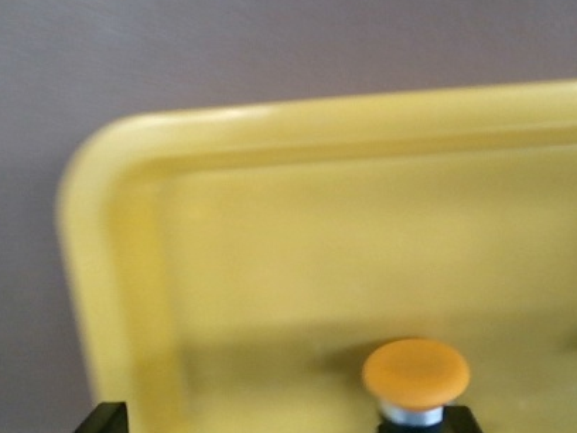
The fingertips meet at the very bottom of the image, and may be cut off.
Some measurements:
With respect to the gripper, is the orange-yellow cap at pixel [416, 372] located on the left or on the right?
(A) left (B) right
B
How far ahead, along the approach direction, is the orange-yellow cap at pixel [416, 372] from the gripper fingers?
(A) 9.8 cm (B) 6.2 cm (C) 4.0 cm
C
